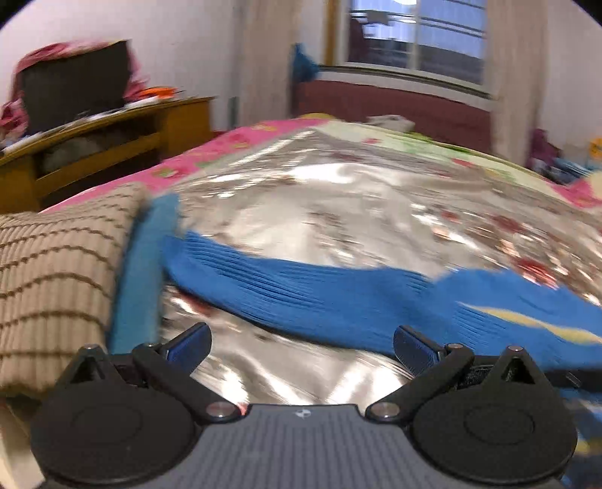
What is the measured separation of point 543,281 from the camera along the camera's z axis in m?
0.317

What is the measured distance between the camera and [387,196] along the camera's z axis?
0.477 m

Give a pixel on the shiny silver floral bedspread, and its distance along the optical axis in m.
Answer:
(339,196), 0.465 m

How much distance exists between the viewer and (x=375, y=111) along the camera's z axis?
6.084 feet

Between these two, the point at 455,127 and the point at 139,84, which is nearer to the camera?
the point at 139,84

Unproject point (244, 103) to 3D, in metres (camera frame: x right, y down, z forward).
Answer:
(-0.483, -1.307, 2.019)

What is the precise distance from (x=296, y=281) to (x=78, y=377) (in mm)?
226

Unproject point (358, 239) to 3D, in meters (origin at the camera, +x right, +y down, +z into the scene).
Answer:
(0.069, -0.028, 0.349)

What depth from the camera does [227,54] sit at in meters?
1.783

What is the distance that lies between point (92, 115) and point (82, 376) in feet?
4.618

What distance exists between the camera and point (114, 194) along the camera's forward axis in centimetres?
24.6

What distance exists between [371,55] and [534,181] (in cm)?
184.2

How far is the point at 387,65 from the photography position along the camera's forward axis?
1.887 m

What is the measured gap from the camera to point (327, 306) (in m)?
0.248

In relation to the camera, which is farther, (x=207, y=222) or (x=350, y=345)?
(x=207, y=222)

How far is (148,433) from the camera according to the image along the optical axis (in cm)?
4.5

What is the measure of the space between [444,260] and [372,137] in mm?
872

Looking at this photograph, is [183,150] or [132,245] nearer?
[132,245]

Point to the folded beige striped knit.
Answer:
(57,271)
